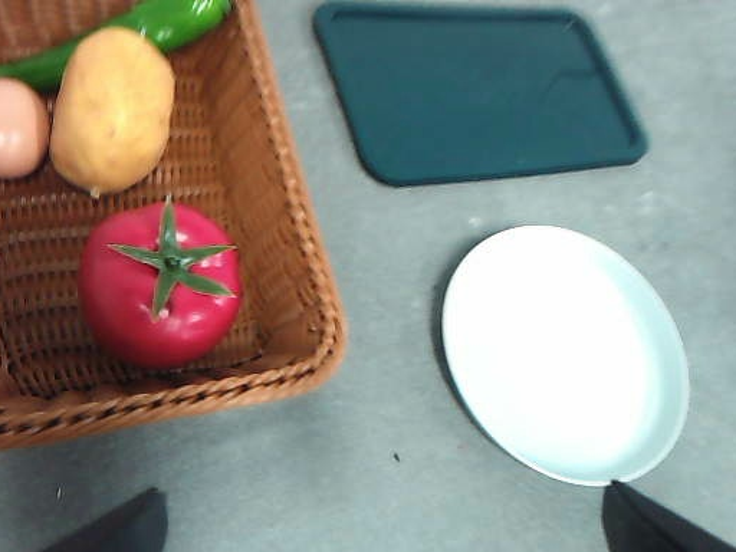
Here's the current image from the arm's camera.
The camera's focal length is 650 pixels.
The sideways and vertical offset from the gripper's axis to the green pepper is 5.0 inches to the left and 4.5 inches up.
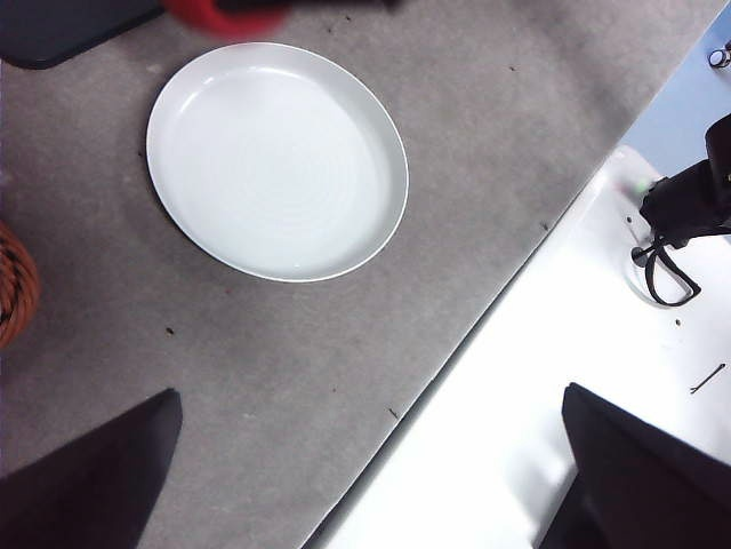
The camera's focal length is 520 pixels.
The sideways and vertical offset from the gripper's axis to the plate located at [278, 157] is 2.8 inches to the left and 0.7 inches up.
